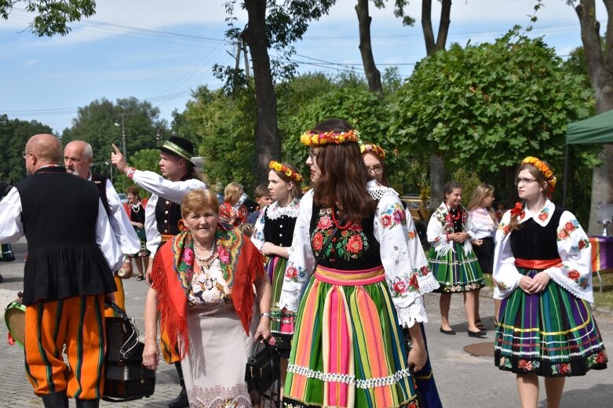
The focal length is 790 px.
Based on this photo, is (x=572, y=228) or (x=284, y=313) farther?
(x=572, y=228)

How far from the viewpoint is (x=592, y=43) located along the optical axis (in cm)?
1560

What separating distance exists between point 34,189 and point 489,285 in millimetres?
9520

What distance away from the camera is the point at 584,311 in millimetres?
5266

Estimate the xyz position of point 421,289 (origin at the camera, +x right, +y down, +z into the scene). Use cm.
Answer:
(57, 42, 390)

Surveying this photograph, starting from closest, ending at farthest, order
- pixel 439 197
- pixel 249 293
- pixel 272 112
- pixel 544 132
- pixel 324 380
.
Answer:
pixel 324 380, pixel 249 293, pixel 544 132, pixel 272 112, pixel 439 197

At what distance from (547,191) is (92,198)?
10.1ft

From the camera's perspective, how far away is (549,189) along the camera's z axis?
5547 mm

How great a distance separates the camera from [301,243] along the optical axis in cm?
403

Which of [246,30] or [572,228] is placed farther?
[246,30]

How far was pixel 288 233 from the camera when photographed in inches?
248

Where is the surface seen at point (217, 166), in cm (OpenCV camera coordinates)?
(-538, -224, 4725)

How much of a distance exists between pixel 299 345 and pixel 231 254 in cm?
91

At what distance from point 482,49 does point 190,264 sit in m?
10.3

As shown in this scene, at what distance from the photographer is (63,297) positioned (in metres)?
4.80

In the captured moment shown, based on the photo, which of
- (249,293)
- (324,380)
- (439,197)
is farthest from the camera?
(439,197)

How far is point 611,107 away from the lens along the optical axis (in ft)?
49.0

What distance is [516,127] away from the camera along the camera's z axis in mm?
12883

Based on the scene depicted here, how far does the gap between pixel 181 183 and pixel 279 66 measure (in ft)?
44.0

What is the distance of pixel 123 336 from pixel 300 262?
157 cm

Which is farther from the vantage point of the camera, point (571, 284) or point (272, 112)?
point (272, 112)

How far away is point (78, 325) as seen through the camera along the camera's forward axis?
4906mm

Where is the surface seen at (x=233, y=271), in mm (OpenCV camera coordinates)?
(-423, 389, 4559)
